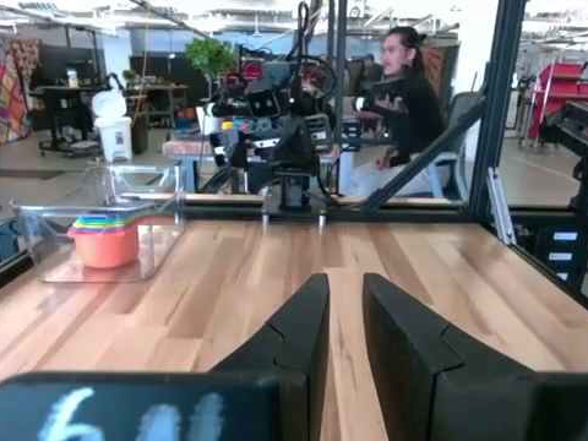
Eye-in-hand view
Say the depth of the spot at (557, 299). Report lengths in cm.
The spot at (557, 299) sits about 48.1 cm away.

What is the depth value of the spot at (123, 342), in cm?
Somewhere near 40.8 cm.

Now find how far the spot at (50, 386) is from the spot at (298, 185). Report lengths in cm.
It's about 72.1 cm.

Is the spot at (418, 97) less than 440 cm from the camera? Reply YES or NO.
YES

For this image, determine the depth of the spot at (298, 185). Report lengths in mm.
Looks like 751 mm.

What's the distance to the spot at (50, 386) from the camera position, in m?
Close to 0.036 m.

